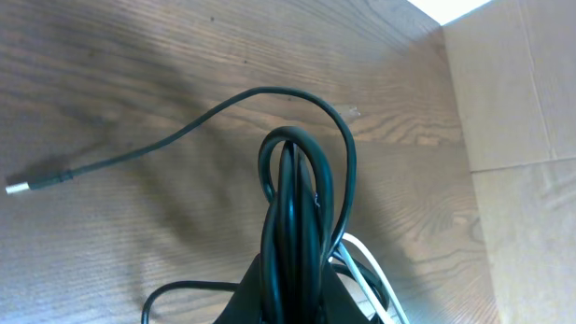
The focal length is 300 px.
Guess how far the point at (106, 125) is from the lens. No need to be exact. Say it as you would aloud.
Twenty-five centimetres.

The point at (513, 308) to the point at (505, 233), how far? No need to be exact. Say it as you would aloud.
Eighteen centimetres.

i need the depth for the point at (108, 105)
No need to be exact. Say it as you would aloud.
Twenty-five centimetres.

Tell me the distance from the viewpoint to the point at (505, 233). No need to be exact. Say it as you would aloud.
Seventy-four centimetres.

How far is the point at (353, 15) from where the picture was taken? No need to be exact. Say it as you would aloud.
Fifty-four centimetres.

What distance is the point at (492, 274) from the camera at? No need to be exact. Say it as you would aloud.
Seventy-six centimetres.

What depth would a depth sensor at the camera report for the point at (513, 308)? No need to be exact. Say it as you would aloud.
Seventy-three centimetres.

